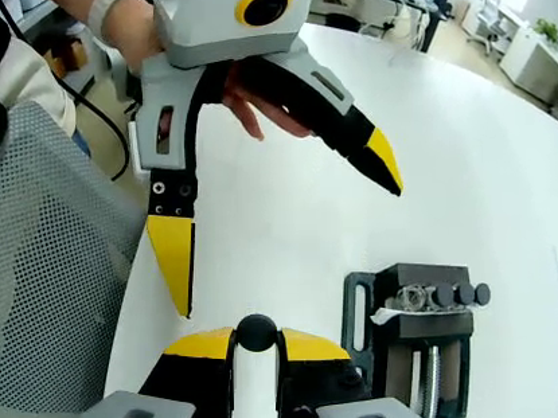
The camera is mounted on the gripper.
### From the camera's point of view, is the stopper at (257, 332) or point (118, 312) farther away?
Point (118, 312).

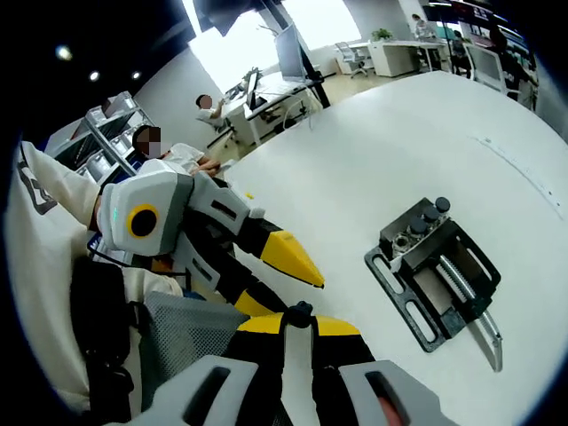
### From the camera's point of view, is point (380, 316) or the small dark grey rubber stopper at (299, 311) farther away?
Point (380, 316).

